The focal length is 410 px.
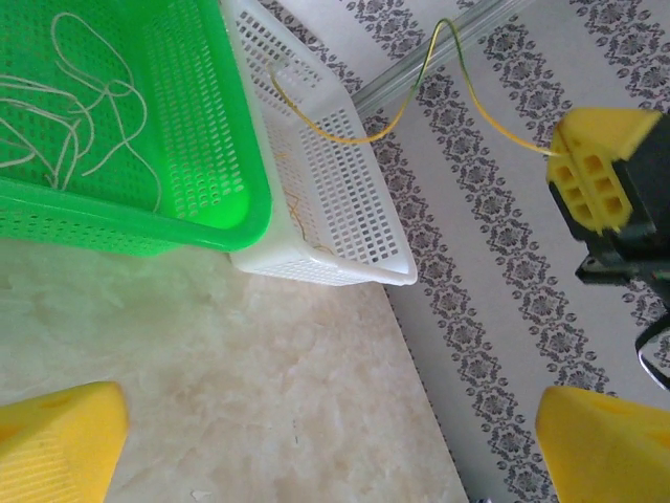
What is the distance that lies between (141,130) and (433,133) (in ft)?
1.721

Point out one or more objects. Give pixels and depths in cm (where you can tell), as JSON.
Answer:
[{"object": "white basket", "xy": [347, 210], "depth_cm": 58.1}, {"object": "green basket", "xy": [127, 225], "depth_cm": 21.6}, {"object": "yellow cable", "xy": [361, 140]}]

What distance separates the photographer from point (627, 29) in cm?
59.3

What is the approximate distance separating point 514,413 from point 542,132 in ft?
1.461

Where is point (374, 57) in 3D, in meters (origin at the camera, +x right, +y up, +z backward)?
(0.081, 0.347, -0.719)

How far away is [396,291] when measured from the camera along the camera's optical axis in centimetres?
76.1

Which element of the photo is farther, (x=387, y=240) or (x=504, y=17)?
(x=504, y=17)

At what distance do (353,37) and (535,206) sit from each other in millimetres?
399

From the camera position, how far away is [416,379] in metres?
0.636

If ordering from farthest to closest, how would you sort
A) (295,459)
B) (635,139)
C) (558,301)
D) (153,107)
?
1. (558,301)
2. (153,107)
3. (295,459)
4. (635,139)

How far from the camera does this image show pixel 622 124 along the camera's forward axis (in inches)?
7.84

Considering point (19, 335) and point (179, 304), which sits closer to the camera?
point (19, 335)

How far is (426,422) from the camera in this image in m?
0.602

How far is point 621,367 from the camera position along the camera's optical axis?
0.575m

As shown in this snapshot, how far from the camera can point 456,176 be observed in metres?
0.716

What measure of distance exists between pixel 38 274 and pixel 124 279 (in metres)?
0.058

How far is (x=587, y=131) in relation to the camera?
20.4 cm

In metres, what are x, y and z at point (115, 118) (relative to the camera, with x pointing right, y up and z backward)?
(-0.187, 0.120, -0.360)
